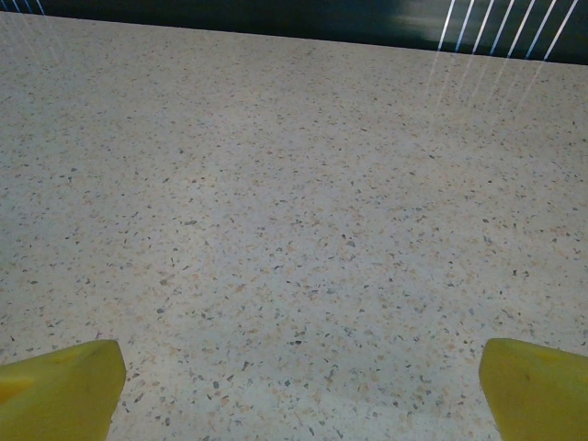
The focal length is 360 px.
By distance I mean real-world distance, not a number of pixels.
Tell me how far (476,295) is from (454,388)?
0.06 meters

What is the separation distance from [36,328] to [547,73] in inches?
18.61

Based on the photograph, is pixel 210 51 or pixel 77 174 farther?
pixel 210 51

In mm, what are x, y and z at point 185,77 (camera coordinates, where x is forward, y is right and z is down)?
(350, -108, -143)

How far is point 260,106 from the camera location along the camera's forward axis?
31.8 centimetres

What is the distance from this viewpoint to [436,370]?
171 mm

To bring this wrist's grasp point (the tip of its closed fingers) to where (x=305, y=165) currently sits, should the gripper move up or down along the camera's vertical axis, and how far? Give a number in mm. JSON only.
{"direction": "up", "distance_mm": 78}

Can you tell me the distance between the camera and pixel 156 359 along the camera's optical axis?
0.17 metres

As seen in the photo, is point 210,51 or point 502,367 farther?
point 210,51

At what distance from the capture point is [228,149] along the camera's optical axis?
278 millimetres

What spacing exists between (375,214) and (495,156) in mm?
117

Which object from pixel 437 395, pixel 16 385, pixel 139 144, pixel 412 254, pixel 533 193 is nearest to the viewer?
pixel 16 385

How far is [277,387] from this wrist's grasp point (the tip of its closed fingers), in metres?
0.08

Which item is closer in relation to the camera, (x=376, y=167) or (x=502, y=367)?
(x=502, y=367)

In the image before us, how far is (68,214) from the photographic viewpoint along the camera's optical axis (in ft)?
0.77

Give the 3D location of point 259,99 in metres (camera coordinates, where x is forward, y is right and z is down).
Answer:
(0.324, -0.032, -0.113)

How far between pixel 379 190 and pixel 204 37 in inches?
11.72

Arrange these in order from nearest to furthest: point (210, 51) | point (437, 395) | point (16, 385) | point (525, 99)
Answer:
point (16, 385) → point (437, 395) → point (525, 99) → point (210, 51)

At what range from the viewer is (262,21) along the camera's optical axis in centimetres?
42.1

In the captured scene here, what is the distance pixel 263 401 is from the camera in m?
0.16

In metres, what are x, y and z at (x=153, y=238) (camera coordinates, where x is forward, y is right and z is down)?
(0.222, -0.087, 0.009)

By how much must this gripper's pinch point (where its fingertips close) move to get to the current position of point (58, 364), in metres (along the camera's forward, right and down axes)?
(-0.016, -0.053, -0.004)

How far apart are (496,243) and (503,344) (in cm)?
15.5

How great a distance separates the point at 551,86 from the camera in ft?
1.12

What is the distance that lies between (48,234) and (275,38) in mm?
315

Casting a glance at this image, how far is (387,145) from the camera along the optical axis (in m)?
0.28

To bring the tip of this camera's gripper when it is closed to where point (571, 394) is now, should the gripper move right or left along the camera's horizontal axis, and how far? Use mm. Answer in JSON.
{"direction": "right", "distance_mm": 48}
